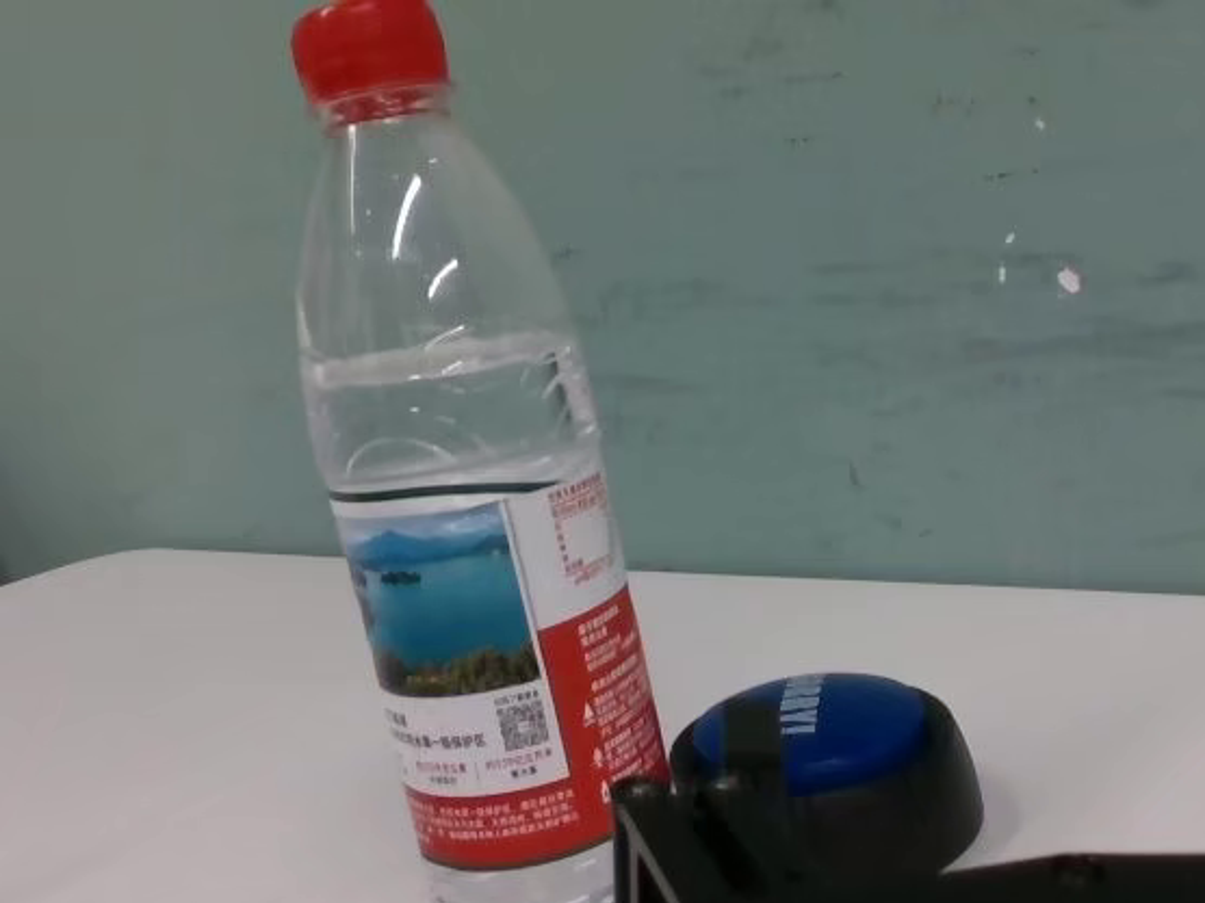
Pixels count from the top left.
Operator: Grasp planning: width of the label? Measure in centimetres. Answer in a sentence.
Robot: The real-world width of the label is close to 5.9 centimetres.
Operator: Not the pixel distance, the real one: how far is the bottle at <441, 362> from the label at <493, 600>? Measure in centimetres. Answer in a sentence.
Robot: The vector from the bottle at <441, 362> to the label at <493, 600> has a length of 5.1 centimetres.
Operator: Actual length of the label, please. Measure in centimetres. Answer in a sentence.
Robot: From one end to the other, the label is roughly 8.5 centimetres.
Operator: Need depth of the bottle from the camera. Measure in centimetres. Answer in a sentence.
Robot: In this image, the depth of the bottle is roughly 27.4 centimetres.
